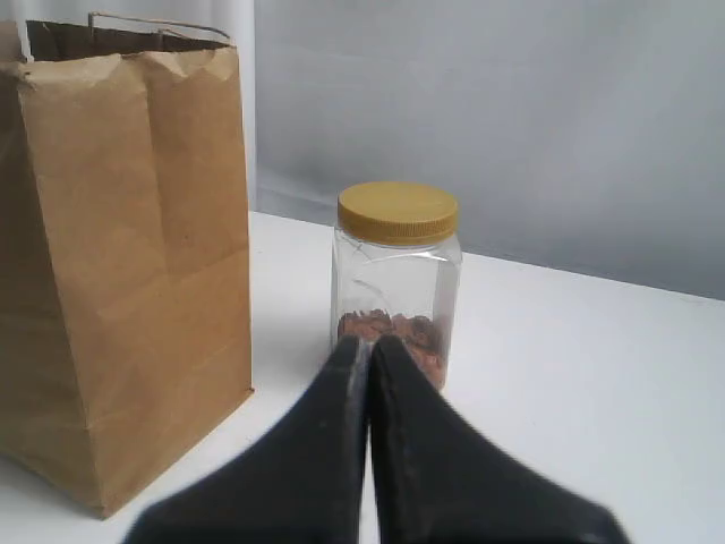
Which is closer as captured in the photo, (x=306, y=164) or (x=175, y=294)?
(x=175, y=294)

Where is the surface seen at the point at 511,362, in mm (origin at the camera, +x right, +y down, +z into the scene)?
(139, 105, 518)

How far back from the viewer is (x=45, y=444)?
34.8cm

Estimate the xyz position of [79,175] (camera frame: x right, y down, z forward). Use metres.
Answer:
(-0.138, -0.036, 0.276)

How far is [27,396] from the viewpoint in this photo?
336 millimetres

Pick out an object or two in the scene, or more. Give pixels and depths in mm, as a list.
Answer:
- yellow-lidded jar [395,283]: 412 mm
- brown paper bag [125,262]: 310 mm

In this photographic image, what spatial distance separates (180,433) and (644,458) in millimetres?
336

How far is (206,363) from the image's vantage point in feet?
1.29

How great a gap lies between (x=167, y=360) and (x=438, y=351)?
207mm

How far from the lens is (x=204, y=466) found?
0.39 meters

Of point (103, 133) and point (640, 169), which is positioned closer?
point (103, 133)

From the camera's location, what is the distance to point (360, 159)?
2.987ft

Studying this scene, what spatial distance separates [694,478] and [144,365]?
38.6cm

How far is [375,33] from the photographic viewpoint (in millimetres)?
811

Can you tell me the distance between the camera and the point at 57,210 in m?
0.27

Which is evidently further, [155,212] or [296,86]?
[296,86]

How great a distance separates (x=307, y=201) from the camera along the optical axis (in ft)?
3.25

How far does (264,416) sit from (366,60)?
22.76 inches
